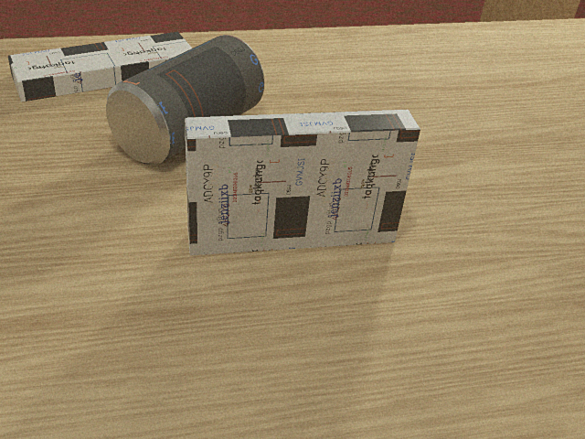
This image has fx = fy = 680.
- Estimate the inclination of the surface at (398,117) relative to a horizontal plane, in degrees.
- ~0°
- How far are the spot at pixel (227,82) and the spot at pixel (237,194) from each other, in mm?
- ~141 millimetres
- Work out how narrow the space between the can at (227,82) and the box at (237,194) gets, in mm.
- ~66 millimetres
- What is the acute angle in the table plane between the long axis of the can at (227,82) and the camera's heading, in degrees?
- ~32°
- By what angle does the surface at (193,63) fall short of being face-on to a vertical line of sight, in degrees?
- ~11°
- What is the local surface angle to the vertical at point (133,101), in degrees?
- ~1°
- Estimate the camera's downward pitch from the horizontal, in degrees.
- ~39°
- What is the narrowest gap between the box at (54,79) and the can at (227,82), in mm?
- ~42 millimetres
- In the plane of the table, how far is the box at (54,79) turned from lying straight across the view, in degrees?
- ~27°
